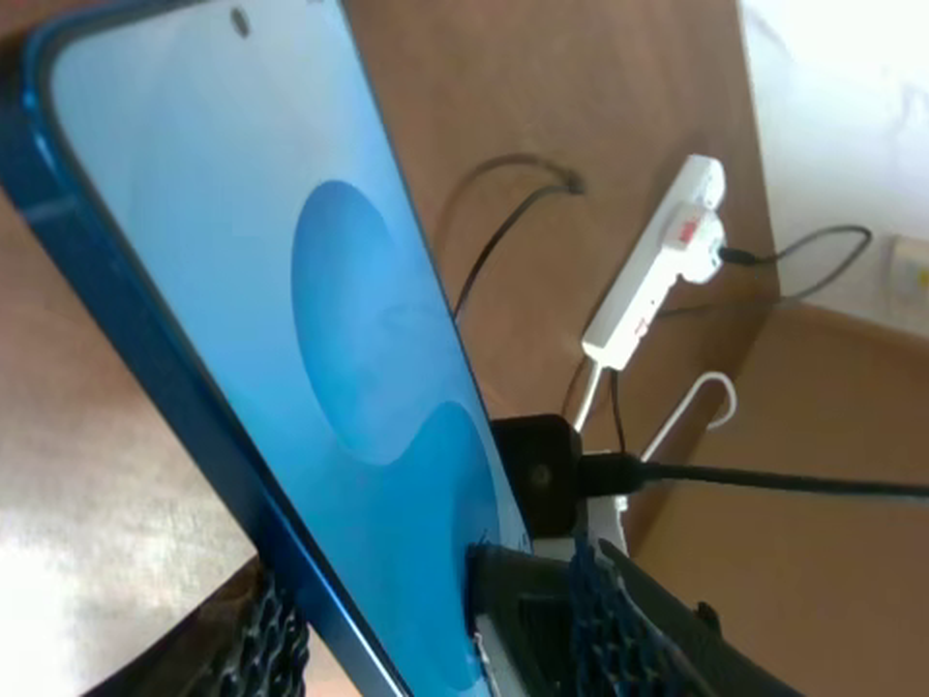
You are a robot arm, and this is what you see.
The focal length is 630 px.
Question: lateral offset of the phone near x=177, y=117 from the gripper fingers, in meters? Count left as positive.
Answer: 0.027

